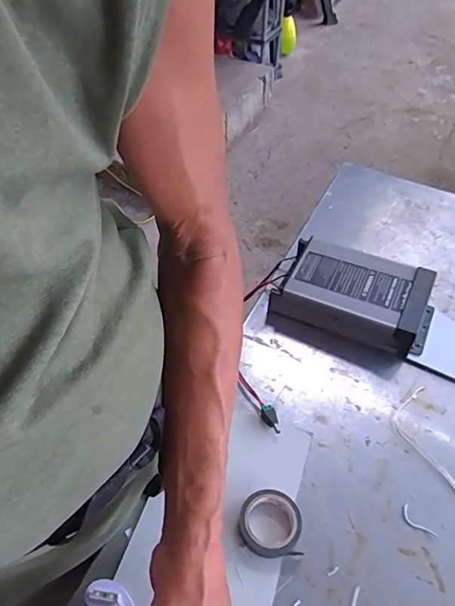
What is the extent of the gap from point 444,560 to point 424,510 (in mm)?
45

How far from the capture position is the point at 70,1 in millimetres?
175

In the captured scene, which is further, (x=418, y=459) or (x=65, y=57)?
(x=418, y=459)

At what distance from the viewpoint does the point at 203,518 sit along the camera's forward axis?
0.300 meters

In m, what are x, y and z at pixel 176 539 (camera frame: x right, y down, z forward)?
(-0.037, 0.168, 0.299)

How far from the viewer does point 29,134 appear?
17.9 centimetres

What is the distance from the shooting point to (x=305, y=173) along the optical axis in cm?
215.8

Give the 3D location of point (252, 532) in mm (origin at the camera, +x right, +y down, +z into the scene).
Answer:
(23, 211, 389)

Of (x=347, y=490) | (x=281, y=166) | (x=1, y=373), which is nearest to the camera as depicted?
(x=1, y=373)

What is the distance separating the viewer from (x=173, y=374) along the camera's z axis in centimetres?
34.5

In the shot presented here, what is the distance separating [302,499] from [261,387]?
0.132 m

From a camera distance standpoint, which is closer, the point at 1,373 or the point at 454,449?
the point at 1,373

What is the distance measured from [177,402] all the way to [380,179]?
1.932 ft

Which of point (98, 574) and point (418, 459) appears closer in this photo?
point (98, 574)

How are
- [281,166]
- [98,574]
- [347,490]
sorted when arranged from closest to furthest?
[98,574]
[347,490]
[281,166]

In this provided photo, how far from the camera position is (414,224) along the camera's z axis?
0.692m

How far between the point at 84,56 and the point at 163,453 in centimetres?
26.3

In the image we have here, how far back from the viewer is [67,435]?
9.61 inches

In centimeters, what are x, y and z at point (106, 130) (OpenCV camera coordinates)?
(-6.1, -8.6, 22.6)

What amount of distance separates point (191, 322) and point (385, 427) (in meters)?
0.272

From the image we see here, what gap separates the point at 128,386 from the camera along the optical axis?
0.908 ft

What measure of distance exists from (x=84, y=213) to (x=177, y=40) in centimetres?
10.4

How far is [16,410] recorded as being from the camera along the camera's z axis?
8.34 inches
